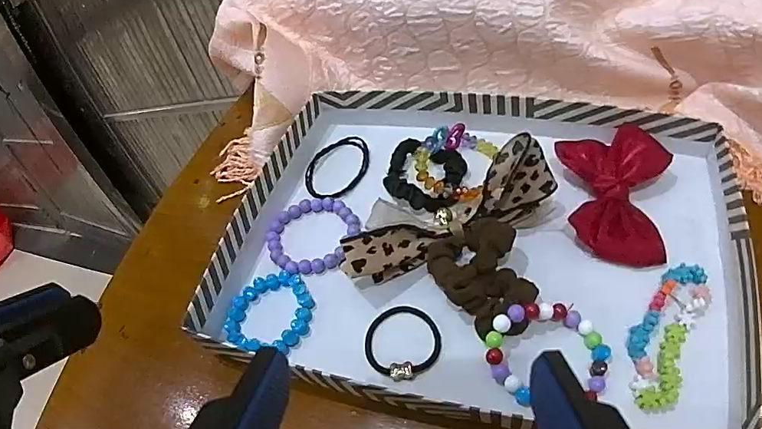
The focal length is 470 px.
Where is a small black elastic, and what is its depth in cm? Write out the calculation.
Pixel: (347, 141)
Edge pixels: (306, 186), (370, 152)
Apparent size = √((370 − 306)² + (186 − 152)²) = 72 px
Physical size ≈ 5.7 cm
Depth = focal length × physical size / apparent size = 470 × 5.7 / 72 = 37.2 cm
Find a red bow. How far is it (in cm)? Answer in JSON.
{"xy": [611, 228], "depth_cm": 27.1}
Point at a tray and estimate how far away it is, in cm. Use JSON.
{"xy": [696, 207], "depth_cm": 28.3}
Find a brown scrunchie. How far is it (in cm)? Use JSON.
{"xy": [479, 287], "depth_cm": 25.6}
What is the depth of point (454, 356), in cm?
25.9
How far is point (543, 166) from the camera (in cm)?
28.2
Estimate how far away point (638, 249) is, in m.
0.263
